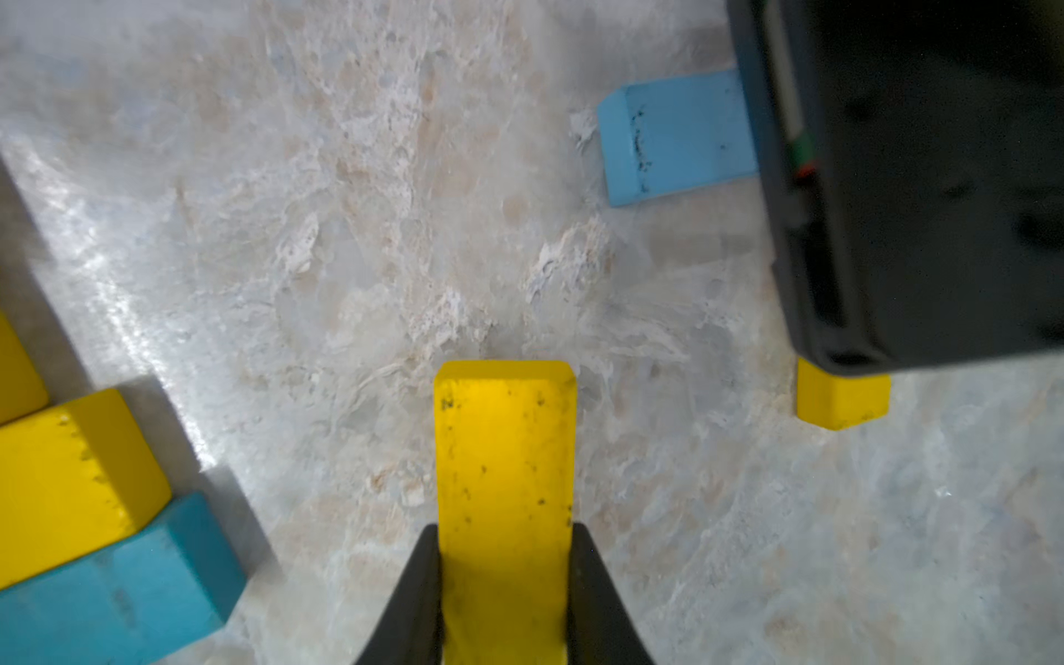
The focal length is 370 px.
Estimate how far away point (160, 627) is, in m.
0.087
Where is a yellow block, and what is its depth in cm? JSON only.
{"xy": [504, 405], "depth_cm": 7.4}
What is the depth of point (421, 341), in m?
0.109
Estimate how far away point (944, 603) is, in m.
0.200
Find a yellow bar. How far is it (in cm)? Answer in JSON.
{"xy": [840, 403], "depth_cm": 13.7}
